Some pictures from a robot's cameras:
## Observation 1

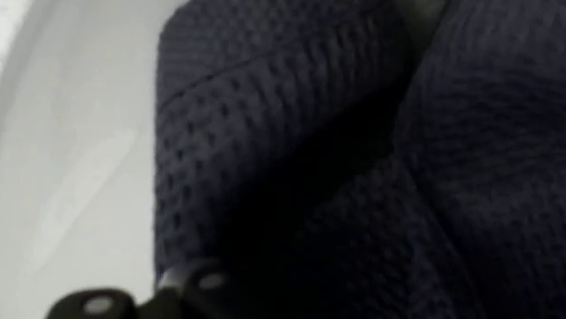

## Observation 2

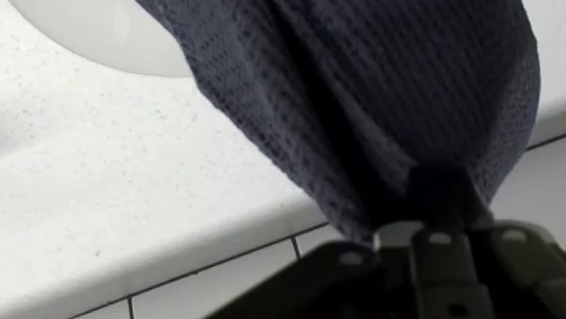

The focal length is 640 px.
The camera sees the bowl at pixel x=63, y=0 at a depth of 33.4 centimeters.
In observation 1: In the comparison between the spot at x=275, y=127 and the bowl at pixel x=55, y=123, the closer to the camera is the spot at x=275, y=127.
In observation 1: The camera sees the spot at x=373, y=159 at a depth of 15.4 centimeters.
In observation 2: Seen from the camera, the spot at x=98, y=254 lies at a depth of 68.2 centimeters.
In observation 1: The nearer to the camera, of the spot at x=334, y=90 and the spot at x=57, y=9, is the spot at x=334, y=90.
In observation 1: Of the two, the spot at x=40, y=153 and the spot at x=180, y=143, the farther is the spot at x=40, y=153.
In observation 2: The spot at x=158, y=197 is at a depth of 63.0 centimeters.
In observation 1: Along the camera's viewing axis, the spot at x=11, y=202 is 19.6 centimeters out.
